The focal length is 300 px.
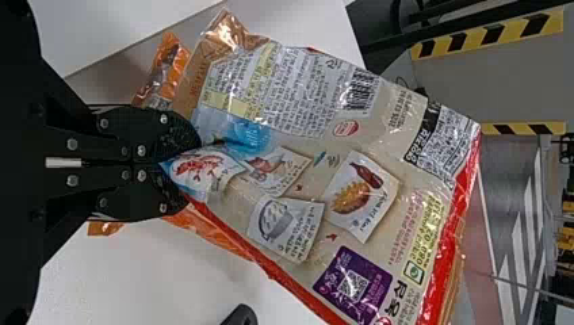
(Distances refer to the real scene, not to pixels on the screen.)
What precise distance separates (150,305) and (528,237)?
7.229 metres

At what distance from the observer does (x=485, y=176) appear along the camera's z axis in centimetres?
345.7

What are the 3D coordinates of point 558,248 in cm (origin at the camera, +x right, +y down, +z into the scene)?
(703.5, 230.4, 769.9)

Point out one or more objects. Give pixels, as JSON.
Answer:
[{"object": "red-edged snack bag", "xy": [291, 176]}]

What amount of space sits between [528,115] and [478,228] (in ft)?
6.800

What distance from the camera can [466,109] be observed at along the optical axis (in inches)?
79.97

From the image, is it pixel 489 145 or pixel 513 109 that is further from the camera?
pixel 489 145

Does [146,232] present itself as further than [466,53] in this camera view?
No

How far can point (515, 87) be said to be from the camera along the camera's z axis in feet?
5.818

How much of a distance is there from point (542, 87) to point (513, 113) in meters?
0.210

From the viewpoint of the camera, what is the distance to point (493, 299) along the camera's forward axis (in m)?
4.094

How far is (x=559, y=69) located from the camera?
1594mm

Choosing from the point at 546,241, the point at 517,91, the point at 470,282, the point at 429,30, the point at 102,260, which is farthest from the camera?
the point at 546,241

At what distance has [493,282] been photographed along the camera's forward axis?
4.040 meters

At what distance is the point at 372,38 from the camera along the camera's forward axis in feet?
5.789

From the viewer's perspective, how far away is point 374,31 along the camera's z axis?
1.767 metres

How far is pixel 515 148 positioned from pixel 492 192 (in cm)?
124.9

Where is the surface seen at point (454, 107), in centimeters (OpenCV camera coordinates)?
(115.8, -38.2, 208.3)
